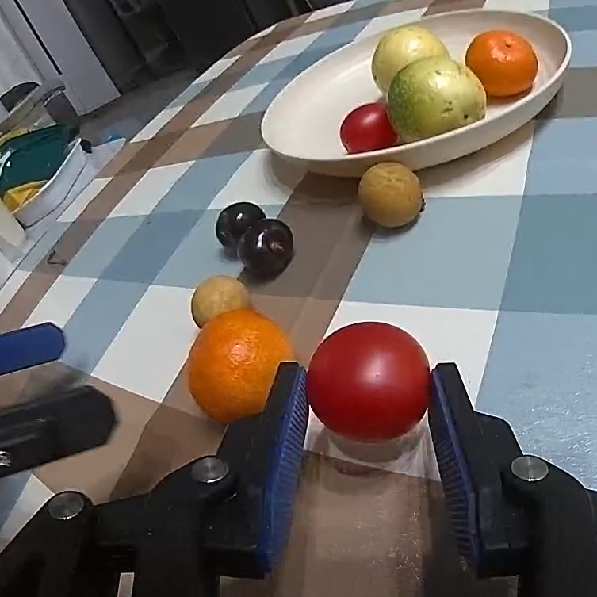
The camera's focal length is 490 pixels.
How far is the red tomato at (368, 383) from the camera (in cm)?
12.2
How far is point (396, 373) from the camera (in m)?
0.113
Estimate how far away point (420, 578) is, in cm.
11.2
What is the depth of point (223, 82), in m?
0.515
